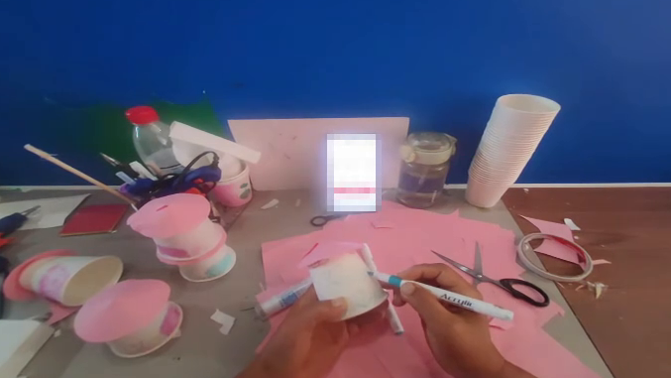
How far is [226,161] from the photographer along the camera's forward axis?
0.458 metres

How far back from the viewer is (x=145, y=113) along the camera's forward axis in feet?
1.311

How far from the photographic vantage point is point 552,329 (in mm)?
352

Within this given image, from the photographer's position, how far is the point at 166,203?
0.342 meters

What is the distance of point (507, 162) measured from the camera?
0.416m

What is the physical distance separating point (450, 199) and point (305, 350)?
0.359m

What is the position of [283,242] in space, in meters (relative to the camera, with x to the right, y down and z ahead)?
(-0.073, 0.098, 0.472)

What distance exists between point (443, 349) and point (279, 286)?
0.713ft

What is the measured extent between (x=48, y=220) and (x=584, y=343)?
29.77 inches

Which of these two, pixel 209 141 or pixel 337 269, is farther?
pixel 209 141

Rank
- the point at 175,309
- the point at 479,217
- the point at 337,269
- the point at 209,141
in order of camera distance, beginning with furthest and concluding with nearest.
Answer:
the point at 479,217 > the point at 209,141 > the point at 175,309 > the point at 337,269

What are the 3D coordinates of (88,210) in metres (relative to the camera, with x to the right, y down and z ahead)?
(-0.404, 0.043, 0.556)

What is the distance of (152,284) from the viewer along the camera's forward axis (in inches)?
14.04

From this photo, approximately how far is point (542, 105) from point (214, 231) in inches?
17.39

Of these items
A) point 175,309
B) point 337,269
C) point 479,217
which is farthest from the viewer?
point 479,217

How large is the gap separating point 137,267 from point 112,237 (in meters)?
0.098

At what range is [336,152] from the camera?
0.462 metres

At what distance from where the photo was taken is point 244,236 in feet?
1.601

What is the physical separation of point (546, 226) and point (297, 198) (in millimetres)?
394

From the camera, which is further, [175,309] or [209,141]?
[209,141]

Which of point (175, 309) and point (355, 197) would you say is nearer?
point (175, 309)

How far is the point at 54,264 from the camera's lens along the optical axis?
1.335 feet

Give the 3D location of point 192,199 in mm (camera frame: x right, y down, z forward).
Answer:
(-153, 13, 356)
